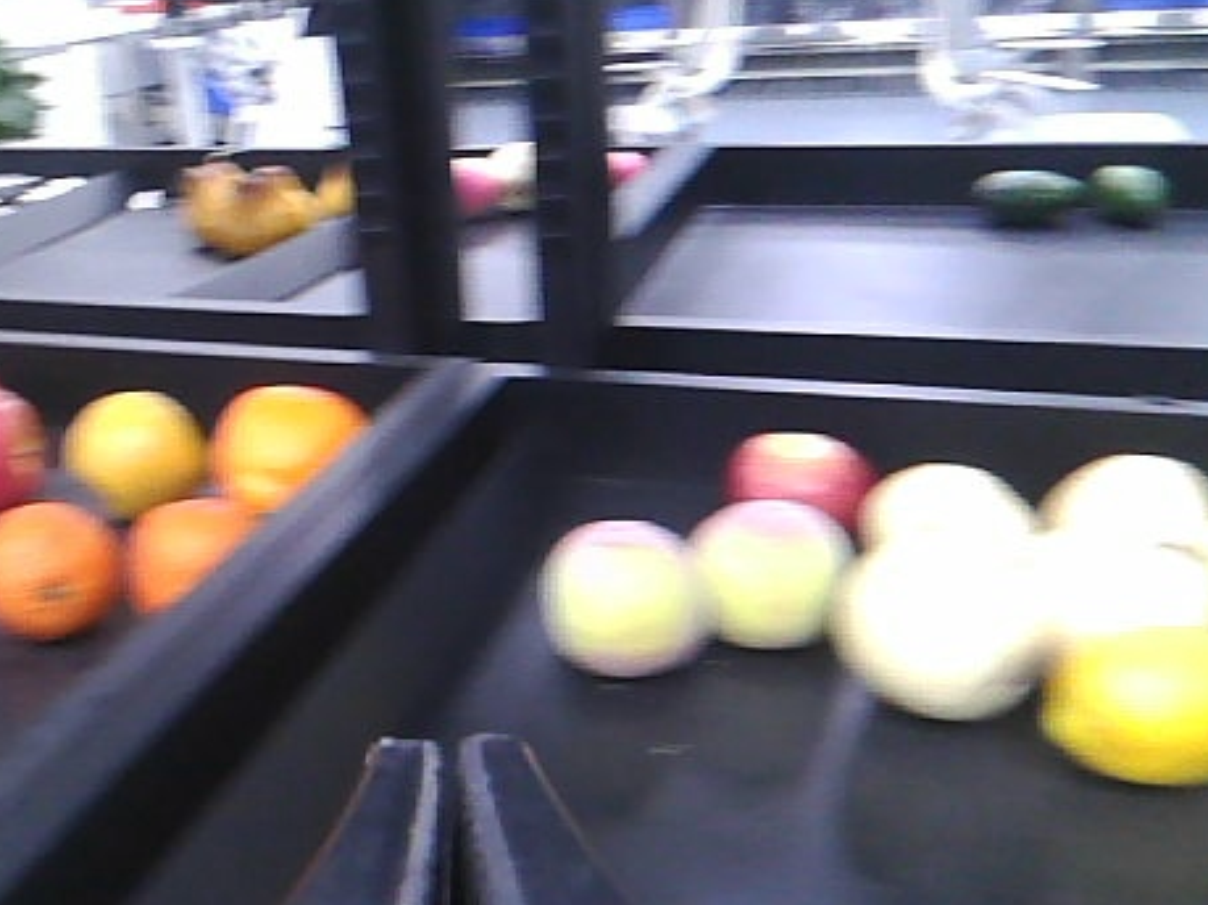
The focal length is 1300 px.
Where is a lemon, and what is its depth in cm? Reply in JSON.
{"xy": [1156, 703], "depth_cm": 53.4}
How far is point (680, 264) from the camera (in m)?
1.354
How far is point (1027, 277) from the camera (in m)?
1.237
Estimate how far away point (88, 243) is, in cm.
166.1
